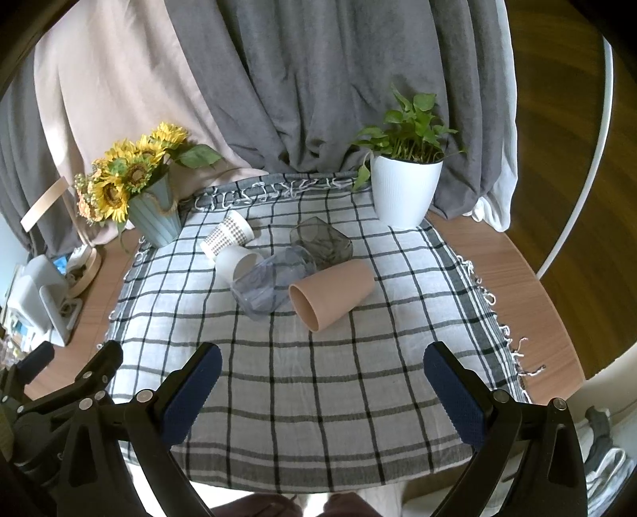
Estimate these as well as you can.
After a horizontal flip of the picture, which one should I tell a viewer is the leftmost, the white potted plant or the plain white cup at [235, 261]?
Answer: the white potted plant
If someone pokes the right side of the plain white cup at [235, 261] from the camera's perspective, does it slide closer or farther with respect to the white potted plant?
Answer: farther
